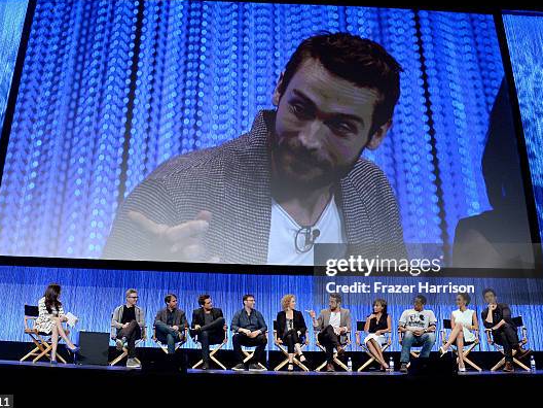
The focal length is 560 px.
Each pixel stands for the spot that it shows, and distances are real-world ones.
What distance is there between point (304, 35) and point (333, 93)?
0.89m

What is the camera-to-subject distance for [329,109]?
5.91 m

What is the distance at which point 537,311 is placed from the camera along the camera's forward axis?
6275mm

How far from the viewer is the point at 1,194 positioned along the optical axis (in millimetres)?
5897

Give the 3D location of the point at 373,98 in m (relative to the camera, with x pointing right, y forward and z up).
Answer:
(1.11, 6.12, 1.14)

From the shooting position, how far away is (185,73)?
241 inches

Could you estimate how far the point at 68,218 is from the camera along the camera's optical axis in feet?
19.0

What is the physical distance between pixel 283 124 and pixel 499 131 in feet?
7.86

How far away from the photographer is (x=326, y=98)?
5.94 meters

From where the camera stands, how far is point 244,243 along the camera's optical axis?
5.77 metres

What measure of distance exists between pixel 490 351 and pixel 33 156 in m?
5.34

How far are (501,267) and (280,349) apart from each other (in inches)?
96.8

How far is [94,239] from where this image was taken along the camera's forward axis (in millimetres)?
5722

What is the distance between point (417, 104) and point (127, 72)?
3203 mm

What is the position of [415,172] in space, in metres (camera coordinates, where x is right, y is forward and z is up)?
(1.54, 6.03, 0.33)

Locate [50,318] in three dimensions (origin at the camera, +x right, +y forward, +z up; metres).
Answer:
(-2.15, 5.43, -1.12)

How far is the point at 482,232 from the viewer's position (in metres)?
5.94

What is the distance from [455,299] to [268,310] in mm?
2030
